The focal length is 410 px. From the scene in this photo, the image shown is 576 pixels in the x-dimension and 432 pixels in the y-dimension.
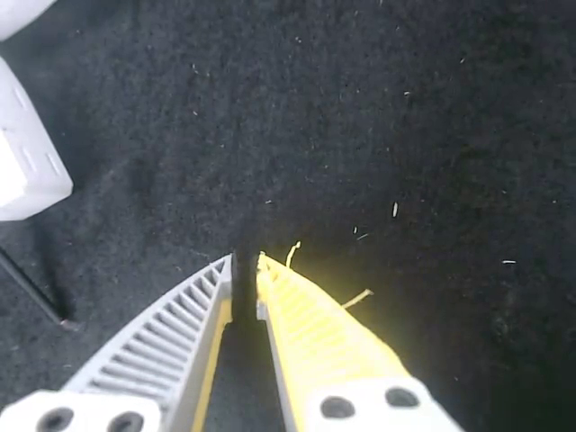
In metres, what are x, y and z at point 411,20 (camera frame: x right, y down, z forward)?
(0.042, -0.059, 0.128)

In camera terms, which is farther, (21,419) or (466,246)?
(466,246)

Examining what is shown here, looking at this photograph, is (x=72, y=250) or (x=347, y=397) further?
(x=72, y=250)

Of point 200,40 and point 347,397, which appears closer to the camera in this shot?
point 347,397

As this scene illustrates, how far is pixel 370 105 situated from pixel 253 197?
0.153ft

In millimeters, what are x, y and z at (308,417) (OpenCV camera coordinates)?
(5, 35, 70)

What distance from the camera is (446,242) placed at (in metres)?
0.127

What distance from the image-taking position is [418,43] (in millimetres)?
128

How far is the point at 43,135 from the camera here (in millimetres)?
123

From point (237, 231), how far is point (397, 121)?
0.061m

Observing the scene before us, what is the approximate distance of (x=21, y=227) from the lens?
132 mm

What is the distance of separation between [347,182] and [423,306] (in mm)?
45

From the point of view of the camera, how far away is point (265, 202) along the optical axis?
0.129 metres

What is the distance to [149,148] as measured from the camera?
130 mm

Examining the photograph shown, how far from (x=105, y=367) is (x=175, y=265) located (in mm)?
48

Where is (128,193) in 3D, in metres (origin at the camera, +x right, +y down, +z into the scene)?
(-0.047, -0.005, 0.130)

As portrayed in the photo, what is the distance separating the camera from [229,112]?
130 millimetres

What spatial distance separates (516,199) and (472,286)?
1.18 inches

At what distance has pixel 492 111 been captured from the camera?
12.7 cm

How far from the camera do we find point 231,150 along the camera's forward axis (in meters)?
0.129

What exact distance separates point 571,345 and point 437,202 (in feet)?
0.193
